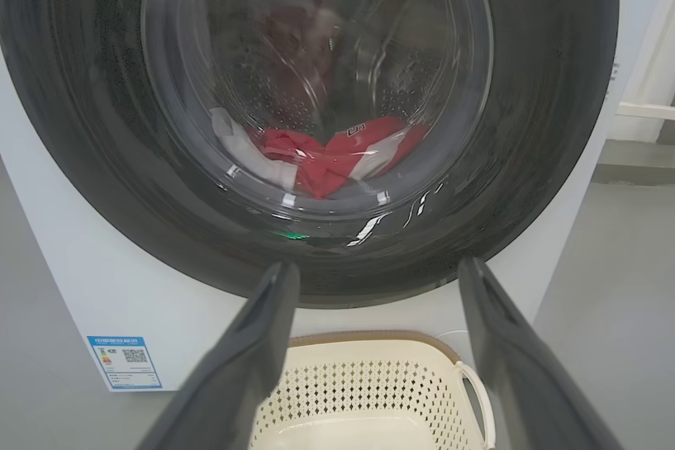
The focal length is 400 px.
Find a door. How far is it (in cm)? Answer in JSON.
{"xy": [550, 78], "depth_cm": 34.2}
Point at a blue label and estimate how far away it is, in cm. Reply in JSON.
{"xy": [125, 362], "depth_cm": 50.5}
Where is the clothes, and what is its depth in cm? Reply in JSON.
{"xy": [335, 156], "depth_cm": 45.1}
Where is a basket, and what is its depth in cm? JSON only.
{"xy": [360, 339], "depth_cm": 51.9}
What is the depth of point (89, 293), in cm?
43.7
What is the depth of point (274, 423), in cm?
51.4
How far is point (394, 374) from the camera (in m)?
0.55
